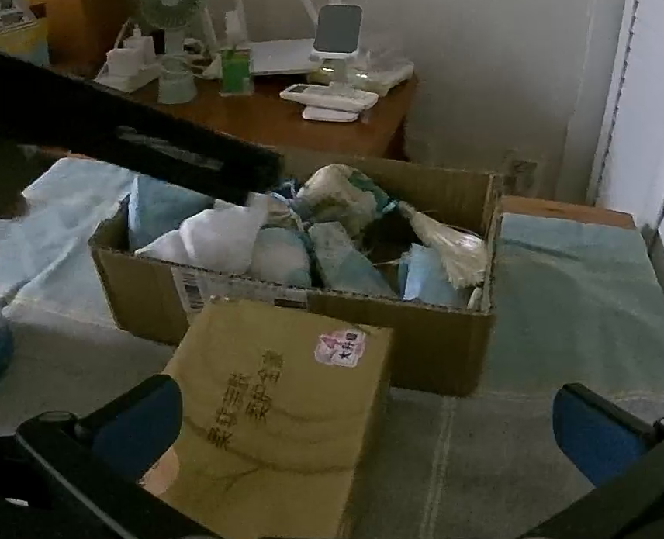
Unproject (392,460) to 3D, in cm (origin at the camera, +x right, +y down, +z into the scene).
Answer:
(2.9, 9.4, 27.3)

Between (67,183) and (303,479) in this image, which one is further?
(67,183)

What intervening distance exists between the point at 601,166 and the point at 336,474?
84.0 cm

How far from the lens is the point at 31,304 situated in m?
0.38

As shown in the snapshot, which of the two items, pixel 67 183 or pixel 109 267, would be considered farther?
pixel 67 183

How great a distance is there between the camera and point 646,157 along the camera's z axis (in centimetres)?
62.9

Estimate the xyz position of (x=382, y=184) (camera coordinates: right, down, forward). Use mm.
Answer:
(34, -58, 389)

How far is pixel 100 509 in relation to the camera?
64mm

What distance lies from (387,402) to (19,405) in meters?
0.22

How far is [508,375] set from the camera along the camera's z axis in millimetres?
315

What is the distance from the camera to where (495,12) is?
2.810 feet

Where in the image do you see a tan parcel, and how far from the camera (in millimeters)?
(281, 417), 225 millimeters

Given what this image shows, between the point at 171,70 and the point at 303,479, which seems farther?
the point at 171,70

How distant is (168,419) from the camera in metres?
0.12

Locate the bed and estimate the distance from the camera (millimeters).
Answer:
(584,309), 357 millimeters

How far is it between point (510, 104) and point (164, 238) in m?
0.80

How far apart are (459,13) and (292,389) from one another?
0.82 meters

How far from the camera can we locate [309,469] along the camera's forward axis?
0.678 feet

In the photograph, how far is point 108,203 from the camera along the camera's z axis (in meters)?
0.48
